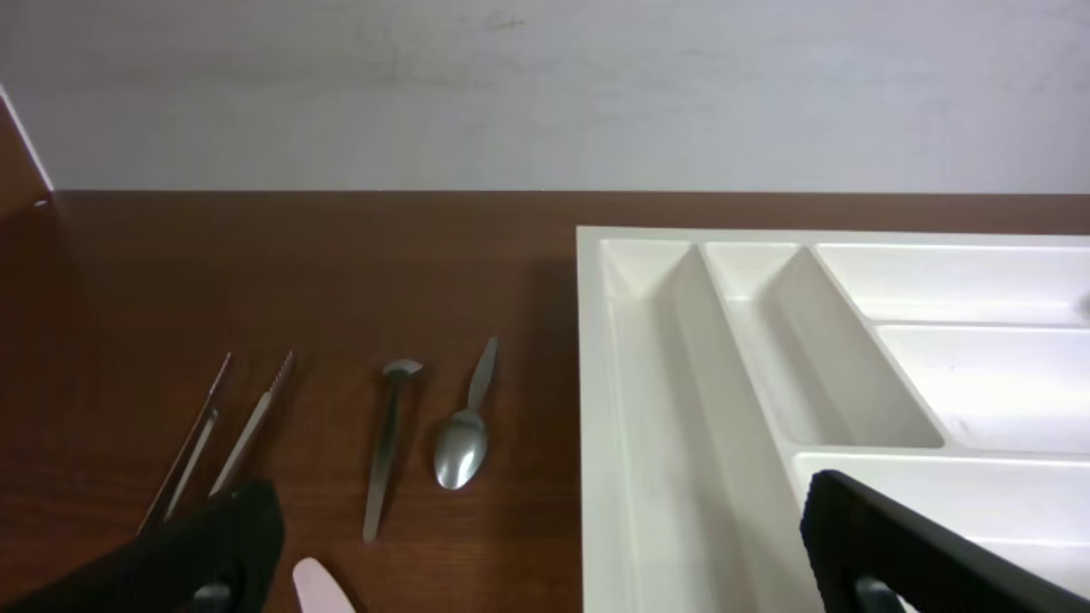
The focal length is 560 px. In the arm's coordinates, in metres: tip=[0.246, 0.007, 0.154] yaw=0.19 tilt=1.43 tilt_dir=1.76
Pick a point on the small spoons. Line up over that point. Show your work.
Small spoons: pixel (460, 446)
Where the gripper would land: below the image
Error right in the image ≈ -0.045 m
Error up in the image ≈ 0.146 m
Image right, in the arm's axes = (cos(yaw), sin(yaw)) = (cos(0.19), sin(0.19)) = (0.982, 0.189)
Image up, in the arm's axes = (-sin(yaw), cos(yaw)) = (-0.189, 0.982)
Move = error right * image right + error up * image up = -0.045 * (0.982, 0.189) + 0.146 * (-0.189, 0.982) = (-0.072, 0.135) m
Target = tip + move = (0.246, 0.007) + (-0.072, 0.135) = (0.174, 0.142) m
Distance to move = sqrt((-0.072)^2 + 0.135^2) = 0.153 m
Already lined up (within 0.02 m)? 0.153 >= 0.02, so no
